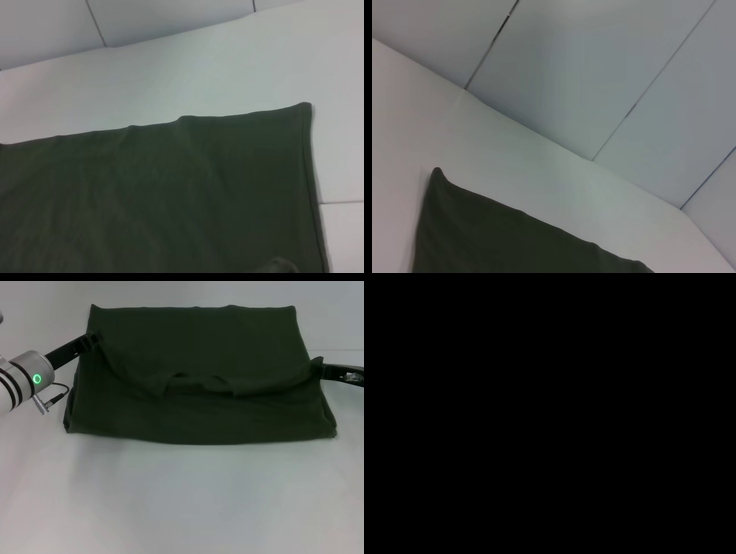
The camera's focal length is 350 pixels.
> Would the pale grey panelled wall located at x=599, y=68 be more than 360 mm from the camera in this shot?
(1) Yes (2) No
(1)
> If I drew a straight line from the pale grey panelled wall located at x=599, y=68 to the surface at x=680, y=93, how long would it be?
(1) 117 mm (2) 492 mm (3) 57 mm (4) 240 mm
(4)
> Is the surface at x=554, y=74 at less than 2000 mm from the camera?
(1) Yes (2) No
(1)
